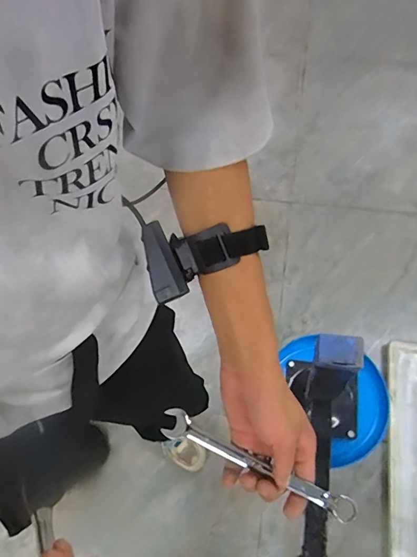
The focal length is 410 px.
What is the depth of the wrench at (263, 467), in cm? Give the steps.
Opposite edges: (165, 414), (356, 514)
Real span parallel to the image plane ≈ 19.8 cm
Apparent span = √((356 − 165)² + (514 − 414)²) = 216 px
Distance from the camera = focal length × real span ÷ apparent span = 410 × 19.8 ÷ 216 = 37.6 cm
